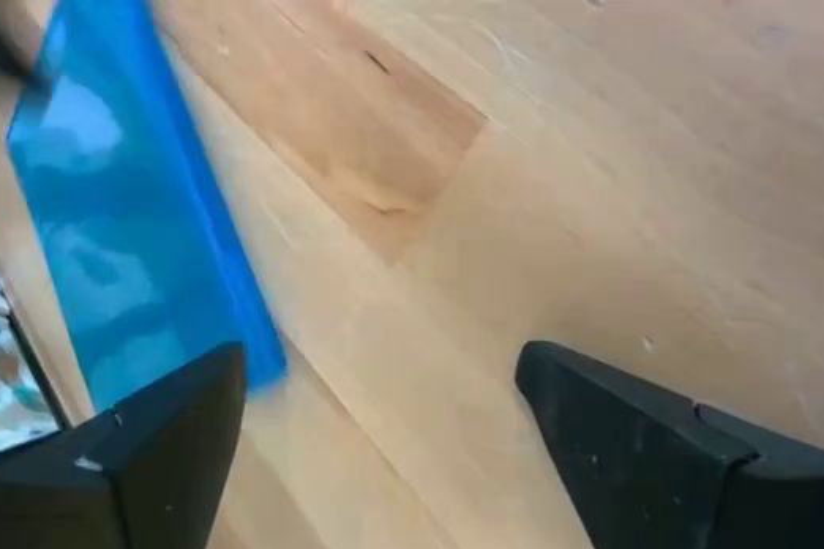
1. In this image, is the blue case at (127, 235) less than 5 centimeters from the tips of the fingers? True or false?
false
